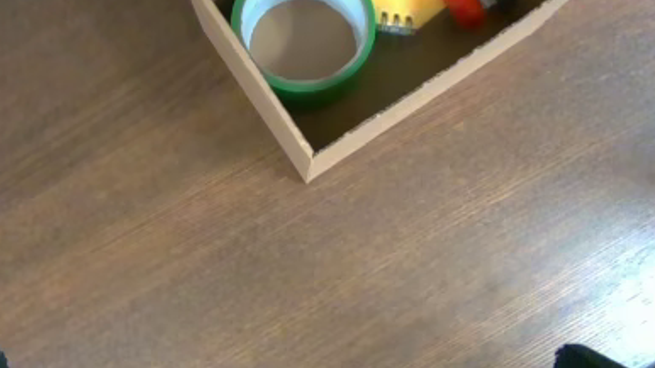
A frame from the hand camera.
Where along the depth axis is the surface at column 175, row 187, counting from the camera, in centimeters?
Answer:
Around 37.5 cm
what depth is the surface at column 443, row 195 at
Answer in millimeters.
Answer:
Around 383 mm
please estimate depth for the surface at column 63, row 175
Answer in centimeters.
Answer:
Around 37.1 cm
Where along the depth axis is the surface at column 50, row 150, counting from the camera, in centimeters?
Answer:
Around 37.3 cm
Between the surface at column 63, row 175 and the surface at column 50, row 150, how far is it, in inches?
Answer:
Around 0.8 in
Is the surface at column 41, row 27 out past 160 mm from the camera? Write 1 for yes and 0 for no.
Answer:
1
